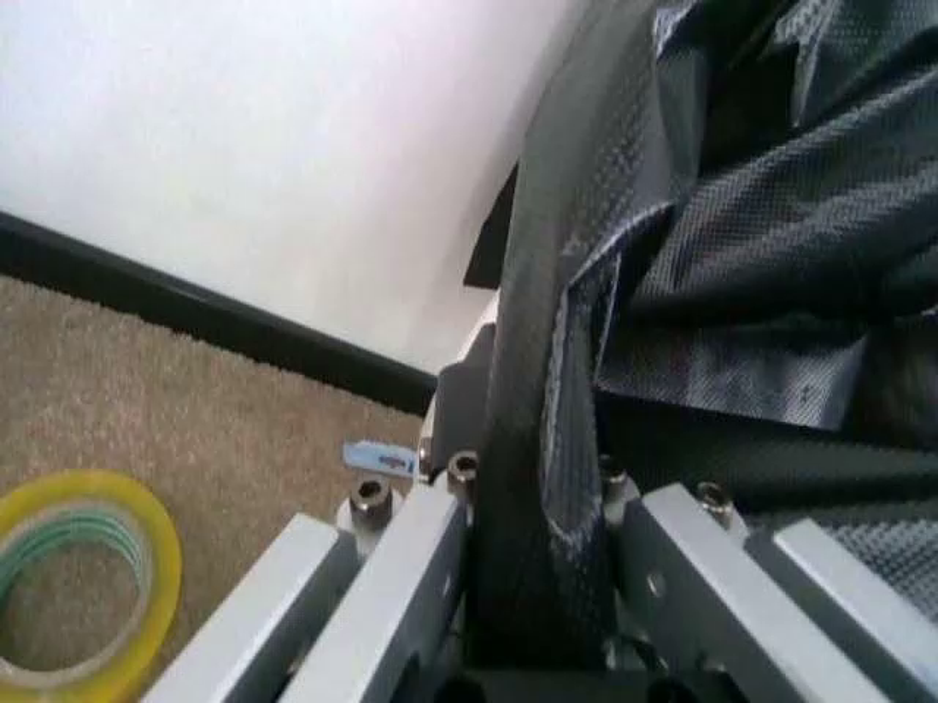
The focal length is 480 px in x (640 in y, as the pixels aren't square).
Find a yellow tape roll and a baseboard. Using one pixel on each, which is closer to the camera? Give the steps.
Yellow tape roll: pixel (56, 508), depth ≈ 30.7 cm
Baseboard: pixel (44, 257), depth ≈ 37.8 cm
Depths: 30.7 < 37.8
Closer to the camera: yellow tape roll
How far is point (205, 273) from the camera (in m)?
0.41
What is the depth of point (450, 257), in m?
0.42
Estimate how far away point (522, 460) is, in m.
0.09
